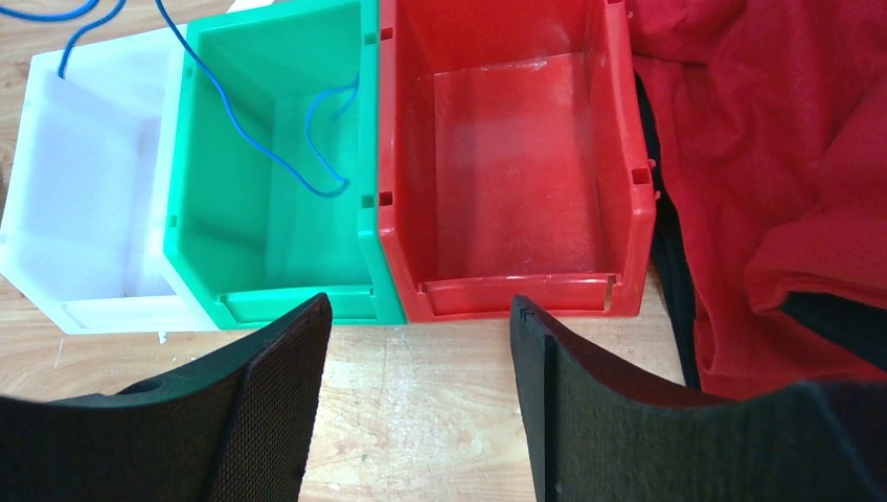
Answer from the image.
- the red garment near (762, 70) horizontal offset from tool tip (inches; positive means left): -7
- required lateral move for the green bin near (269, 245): left
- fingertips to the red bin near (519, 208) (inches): 6
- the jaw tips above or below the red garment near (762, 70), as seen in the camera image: below
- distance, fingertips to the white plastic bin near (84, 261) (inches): 11
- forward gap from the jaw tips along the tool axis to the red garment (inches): 5
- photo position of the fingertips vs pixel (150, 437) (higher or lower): higher
